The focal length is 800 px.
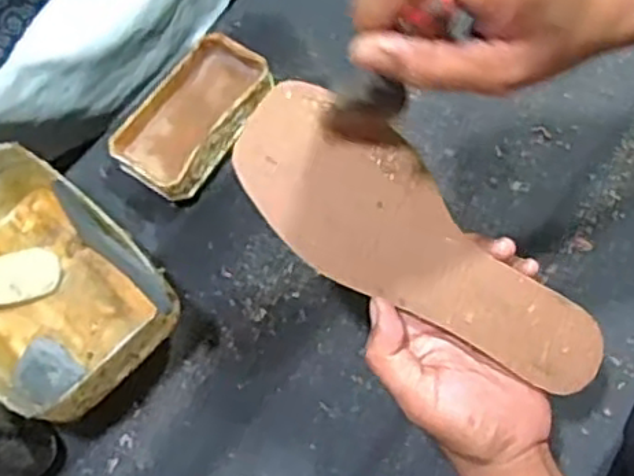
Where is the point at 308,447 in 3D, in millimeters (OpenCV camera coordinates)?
(-3, 146, 577)

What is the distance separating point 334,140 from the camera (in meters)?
0.44

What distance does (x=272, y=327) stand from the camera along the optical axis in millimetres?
634

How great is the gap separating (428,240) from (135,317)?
0.27m

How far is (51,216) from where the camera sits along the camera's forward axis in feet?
2.13

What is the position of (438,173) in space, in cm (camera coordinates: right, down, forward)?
(9.7, -5.1, 62.2)

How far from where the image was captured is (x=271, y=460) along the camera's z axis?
0.58 meters

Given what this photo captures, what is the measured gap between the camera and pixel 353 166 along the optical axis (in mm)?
441

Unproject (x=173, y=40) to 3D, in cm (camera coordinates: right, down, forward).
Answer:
(-16.0, -23.0, 95.1)

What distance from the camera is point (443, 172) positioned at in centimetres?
62.1

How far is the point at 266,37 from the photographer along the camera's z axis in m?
0.67

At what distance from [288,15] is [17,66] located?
0.27 m

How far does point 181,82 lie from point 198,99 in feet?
0.06

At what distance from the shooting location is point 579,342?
1.477ft

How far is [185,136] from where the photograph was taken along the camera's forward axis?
0.65 metres

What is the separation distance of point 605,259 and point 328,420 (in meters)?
0.24
